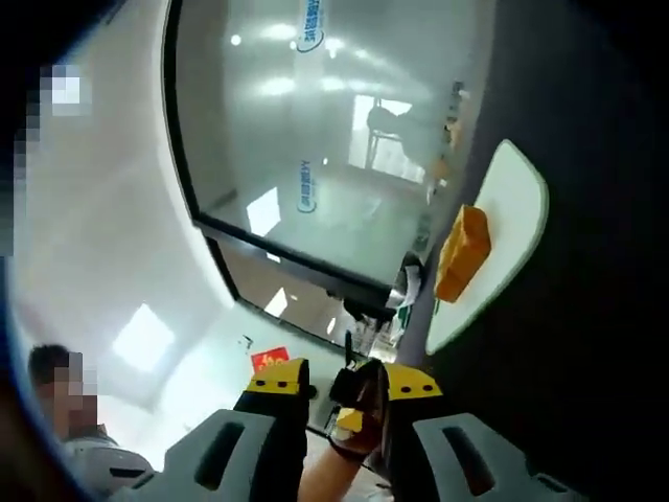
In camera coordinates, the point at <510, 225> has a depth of 0.164 m.
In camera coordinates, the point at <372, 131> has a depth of 0.615 m.
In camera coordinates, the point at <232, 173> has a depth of 0.962 m.
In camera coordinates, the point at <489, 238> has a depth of 0.210 m.
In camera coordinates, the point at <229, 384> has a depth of 1.464 m.
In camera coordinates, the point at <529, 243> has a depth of 0.122 m.
